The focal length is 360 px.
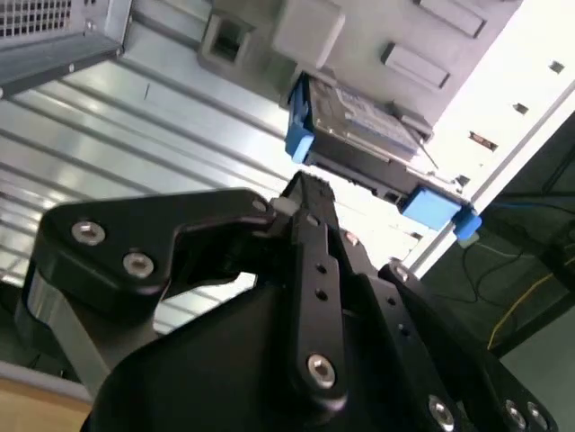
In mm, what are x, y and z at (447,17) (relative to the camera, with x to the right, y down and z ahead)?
(124, -151, 270)

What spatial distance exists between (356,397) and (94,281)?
0.054 meters

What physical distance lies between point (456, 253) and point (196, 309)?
121.9cm

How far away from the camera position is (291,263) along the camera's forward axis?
0.095 meters

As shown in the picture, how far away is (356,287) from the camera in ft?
0.331

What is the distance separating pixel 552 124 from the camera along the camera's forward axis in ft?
1.079

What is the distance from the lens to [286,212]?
0.127 meters

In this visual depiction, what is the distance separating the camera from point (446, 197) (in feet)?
0.640

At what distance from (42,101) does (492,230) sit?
1385 mm

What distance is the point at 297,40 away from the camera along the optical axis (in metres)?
0.165

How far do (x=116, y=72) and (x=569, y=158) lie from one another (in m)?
1.320

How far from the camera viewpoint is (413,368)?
73 mm

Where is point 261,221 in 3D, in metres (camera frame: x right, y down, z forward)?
(-0.007, 0.002, 0.106)

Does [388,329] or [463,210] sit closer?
[388,329]

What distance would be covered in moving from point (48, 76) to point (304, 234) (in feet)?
0.666

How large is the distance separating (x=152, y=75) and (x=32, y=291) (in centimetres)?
29.0

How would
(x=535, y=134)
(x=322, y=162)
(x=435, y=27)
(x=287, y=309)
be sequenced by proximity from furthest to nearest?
(x=535, y=134) > (x=435, y=27) > (x=322, y=162) > (x=287, y=309)

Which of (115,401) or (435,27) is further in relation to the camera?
(435,27)

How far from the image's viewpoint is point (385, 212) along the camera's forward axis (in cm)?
38.9

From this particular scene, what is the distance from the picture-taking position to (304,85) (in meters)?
0.258

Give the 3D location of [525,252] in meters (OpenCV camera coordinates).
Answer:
(0.928, 0.148, 1.369)

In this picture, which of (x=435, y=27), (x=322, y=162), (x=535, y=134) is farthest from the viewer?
(x=535, y=134)

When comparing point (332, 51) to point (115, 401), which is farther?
point (332, 51)
